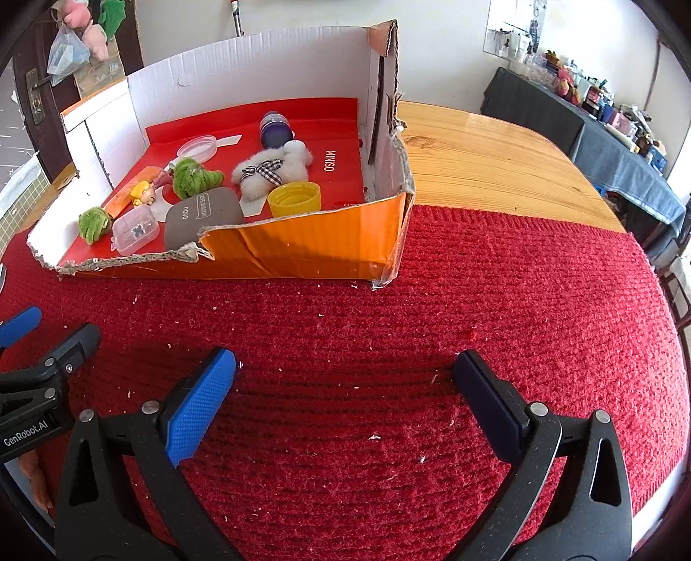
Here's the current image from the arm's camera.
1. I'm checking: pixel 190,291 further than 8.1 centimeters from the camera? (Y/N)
Y
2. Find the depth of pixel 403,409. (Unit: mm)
about 95 millimeters
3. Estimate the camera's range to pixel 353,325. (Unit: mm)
about 118 millimeters
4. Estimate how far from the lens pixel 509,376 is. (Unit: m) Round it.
about 0.10 meters
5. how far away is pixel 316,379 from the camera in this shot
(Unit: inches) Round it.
about 4 inches
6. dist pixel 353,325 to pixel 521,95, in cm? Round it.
about 115 centimeters
